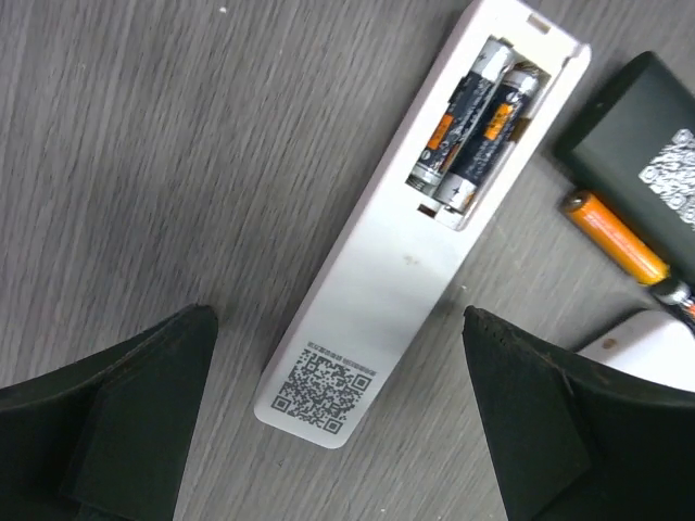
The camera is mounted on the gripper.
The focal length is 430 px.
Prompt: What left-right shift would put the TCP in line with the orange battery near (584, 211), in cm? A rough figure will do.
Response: 8 cm right.

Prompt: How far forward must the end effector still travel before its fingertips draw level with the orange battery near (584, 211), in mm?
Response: 20 mm.

